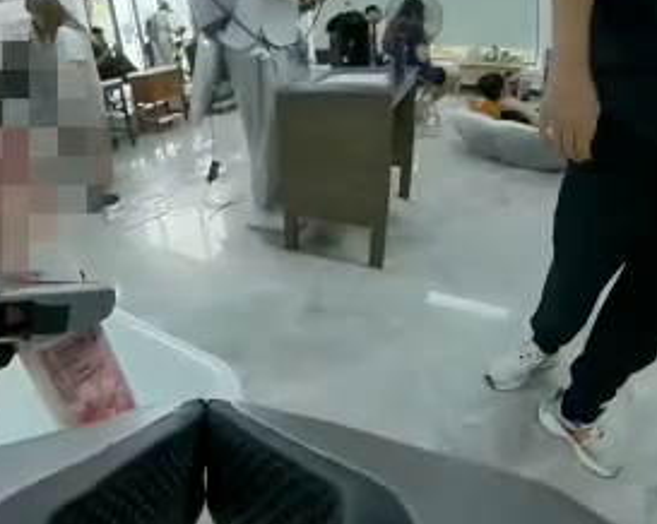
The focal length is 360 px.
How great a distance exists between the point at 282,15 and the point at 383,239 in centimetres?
104.1

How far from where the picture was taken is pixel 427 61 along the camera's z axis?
8.639ft

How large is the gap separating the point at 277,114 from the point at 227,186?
3.512 ft

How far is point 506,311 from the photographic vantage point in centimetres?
142.3

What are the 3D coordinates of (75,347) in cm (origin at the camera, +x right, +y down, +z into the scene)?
(-15.9, 6.0, 19.5)

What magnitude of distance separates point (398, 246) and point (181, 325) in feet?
3.406

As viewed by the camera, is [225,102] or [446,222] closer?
[446,222]

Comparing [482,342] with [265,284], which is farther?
[265,284]

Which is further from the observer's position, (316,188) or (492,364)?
(316,188)

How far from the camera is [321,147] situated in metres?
1.378

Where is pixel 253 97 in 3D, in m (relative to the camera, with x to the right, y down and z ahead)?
(-0.304, -0.736, 1.500)

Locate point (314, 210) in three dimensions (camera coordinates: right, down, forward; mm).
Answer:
(-56, -217, 1539)

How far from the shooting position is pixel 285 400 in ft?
3.586

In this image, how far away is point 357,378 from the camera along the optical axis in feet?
3.863

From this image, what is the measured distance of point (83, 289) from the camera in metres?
0.180

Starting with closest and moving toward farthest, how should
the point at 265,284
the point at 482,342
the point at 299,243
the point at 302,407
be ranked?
the point at 302,407
the point at 482,342
the point at 265,284
the point at 299,243

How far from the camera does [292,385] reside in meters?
1.139

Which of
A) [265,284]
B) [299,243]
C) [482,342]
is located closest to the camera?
[482,342]

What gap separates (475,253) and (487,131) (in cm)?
109.6

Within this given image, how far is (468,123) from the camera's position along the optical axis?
243.6cm

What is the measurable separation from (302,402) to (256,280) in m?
0.622

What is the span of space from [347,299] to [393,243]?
451mm

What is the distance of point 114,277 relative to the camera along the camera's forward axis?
1526mm
